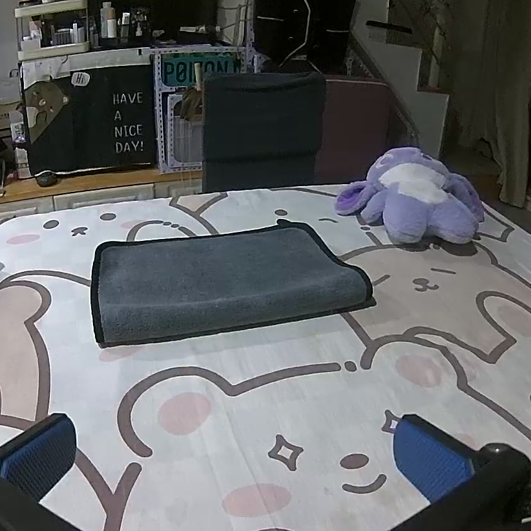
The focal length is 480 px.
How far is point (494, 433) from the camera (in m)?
0.380
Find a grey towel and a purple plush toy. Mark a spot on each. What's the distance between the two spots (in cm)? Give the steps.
Grey towel: pixel (155, 291), depth ≈ 52.4 cm
Purple plush toy: pixel (409, 191), depth ≈ 65.5 cm
Gap across the image ≈ 37.2 cm
Depth gap = 65.5 - 52.4 = 13.1 cm
Distance = √(gap across the image² + depth gap²) = √(37.2² + 13.1²) = 39.4 cm
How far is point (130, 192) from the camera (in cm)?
219.1
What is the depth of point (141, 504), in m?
0.324
